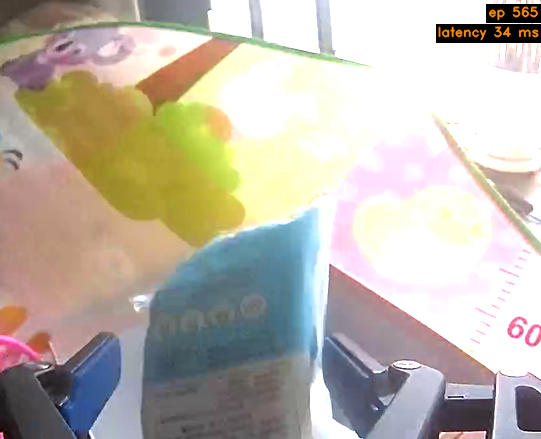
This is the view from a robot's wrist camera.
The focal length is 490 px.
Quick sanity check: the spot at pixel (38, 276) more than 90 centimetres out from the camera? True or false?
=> False
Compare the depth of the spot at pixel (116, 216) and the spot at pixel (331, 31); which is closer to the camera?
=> The spot at pixel (116, 216)
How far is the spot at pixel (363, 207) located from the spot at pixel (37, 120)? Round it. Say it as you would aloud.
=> Thirty-five centimetres
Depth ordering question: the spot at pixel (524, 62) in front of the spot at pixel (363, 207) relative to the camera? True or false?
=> False
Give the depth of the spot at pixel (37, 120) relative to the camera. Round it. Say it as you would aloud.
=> Forty-eight centimetres
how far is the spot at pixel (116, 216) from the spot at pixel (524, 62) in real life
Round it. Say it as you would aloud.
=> One hundred seventy-one centimetres
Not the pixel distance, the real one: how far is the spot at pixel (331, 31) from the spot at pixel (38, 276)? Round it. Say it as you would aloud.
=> Two hundred seventy-six centimetres
